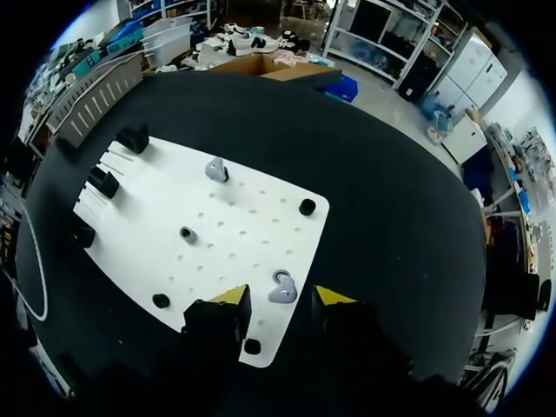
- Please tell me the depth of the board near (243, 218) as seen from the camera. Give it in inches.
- Roughly 5.9 inches.
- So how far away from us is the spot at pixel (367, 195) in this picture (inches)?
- Roughly 7.1 inches.
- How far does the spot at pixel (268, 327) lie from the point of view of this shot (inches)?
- Roughly 4.8 inches.
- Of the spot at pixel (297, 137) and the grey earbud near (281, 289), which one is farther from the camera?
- The spot at pixel (297, 137).
